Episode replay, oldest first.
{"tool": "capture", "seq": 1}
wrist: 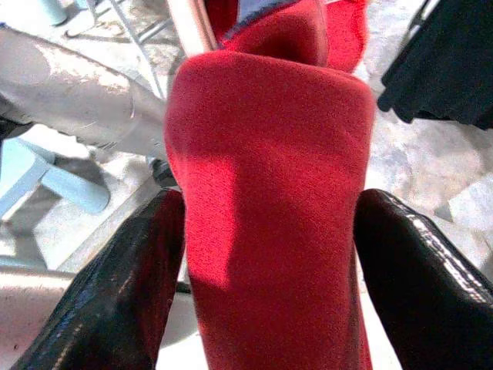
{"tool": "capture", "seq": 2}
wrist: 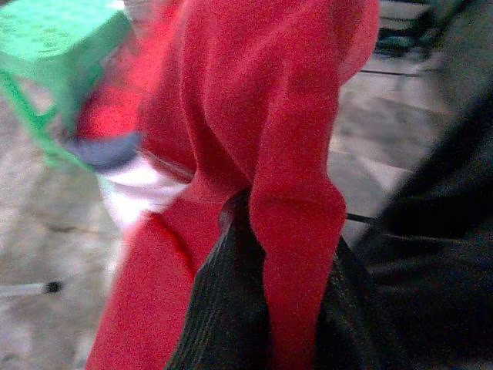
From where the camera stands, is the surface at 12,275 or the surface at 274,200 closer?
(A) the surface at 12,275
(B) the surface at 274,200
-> B
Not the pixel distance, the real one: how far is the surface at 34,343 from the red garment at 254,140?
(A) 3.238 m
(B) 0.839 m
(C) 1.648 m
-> B
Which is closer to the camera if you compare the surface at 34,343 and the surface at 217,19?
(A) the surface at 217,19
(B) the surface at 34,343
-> A
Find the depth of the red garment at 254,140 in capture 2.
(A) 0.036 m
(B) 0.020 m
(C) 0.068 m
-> C
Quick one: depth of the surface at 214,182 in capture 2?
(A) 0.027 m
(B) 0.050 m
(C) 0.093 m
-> C
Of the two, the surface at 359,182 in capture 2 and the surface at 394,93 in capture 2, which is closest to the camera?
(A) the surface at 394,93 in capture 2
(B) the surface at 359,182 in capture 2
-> B
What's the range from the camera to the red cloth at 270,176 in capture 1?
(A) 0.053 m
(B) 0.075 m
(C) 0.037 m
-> B
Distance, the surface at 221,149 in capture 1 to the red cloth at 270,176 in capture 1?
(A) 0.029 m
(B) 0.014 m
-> B
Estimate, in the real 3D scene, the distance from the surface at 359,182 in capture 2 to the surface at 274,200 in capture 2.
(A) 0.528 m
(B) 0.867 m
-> B
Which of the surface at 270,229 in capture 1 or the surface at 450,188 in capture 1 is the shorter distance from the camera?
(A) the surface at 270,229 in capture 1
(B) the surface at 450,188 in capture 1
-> A
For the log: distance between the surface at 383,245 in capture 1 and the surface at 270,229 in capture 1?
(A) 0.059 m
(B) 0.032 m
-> B
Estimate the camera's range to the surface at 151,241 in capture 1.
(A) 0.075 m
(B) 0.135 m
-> A
